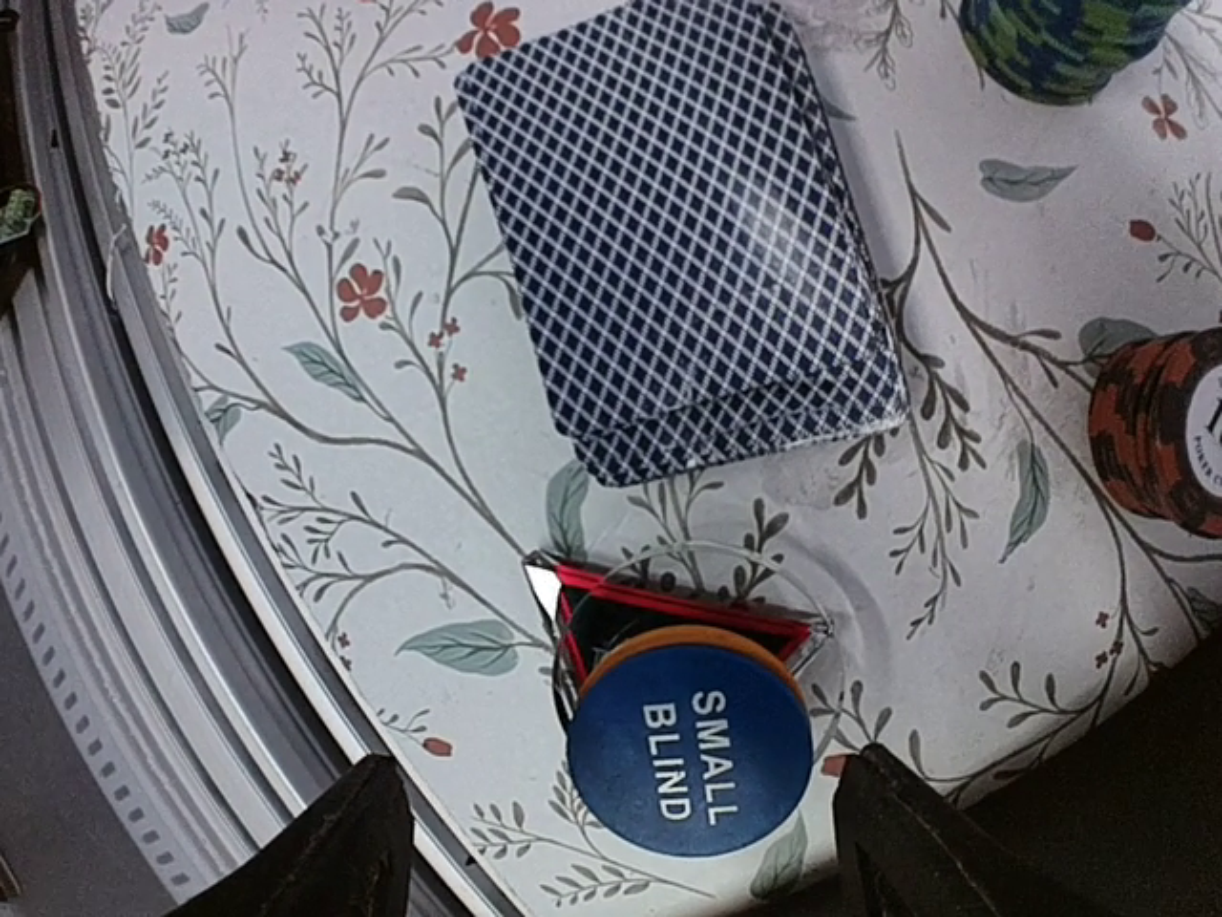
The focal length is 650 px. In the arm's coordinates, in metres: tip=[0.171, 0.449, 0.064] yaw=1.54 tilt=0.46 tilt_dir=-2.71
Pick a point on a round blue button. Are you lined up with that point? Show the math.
Round blue button: pixel (690, 740)
Going straight down, the gripper lands at: (647, 728)
Gap right in the image ~ 0.008 m
Gap up in the image ~ -0.003 m
Image right, in the arm's axes = (cos(yaw), sin(yaw)) = (cos(1.54), sin(1.54)) = (0.031, 1.000)
Image up, in the arm's axes = (-sin(yaw), cos(yaw)) = (-1.000, 0.031)
Move = gap right * image right + gap up * image up = 0.008 * (0.031, 1.000) + (-0.003) * (-1.000, 0.031) = (0.003, 0.008) m
Target = tip + move = (0.171, 0.449) + (0.003, 0.008) = (0.174, 0.457) m
Length of the move = sqrt(0.003**2 + 0.008**2) = 0.009 m
Lined up (within 0.02 m)? 0.009 < 0.02, so yes
